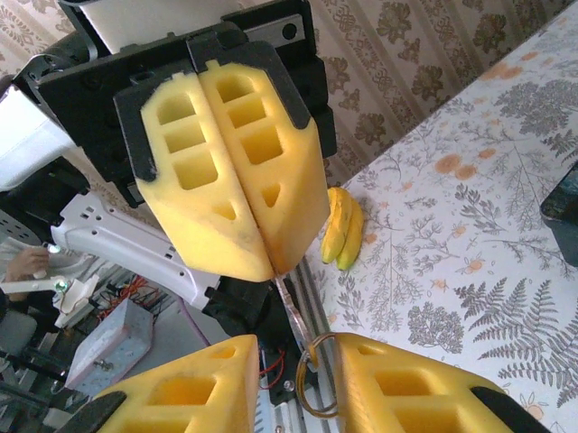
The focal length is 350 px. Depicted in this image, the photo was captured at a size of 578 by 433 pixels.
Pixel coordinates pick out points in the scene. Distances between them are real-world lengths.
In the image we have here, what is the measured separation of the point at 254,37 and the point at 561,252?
34.6cm

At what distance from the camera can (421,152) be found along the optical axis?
1.956 ft

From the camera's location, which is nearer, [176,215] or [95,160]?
[176,215]

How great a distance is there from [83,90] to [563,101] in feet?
1.866

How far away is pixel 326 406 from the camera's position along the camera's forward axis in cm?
40.4

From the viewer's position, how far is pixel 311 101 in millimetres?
151

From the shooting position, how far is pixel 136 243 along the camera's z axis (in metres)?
0.408

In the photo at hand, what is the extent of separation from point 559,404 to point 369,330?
195 millimetres

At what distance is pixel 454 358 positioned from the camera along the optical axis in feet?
1.136

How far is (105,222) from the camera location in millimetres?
405

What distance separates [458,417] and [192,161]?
8.0 cm

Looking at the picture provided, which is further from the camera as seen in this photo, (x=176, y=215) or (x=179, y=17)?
(x=179, y=17)

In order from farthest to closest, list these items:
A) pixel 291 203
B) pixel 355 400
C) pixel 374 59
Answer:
pixel 374 59, pixel 291 203, pixel 355 400

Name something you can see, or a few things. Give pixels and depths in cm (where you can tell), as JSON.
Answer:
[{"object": "brownish ring", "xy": [304, 397]}, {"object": "yellow banana", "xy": [341, 230], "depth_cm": 51.6}, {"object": "key", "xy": [293, 312]}]

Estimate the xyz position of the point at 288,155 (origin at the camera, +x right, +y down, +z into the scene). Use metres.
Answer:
(-0.001, -0.016, 0.092)

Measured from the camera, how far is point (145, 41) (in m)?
0.128

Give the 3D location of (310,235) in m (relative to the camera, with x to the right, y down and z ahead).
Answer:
(0.005, 0.006, 0.099)

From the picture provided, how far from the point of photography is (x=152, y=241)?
414mm
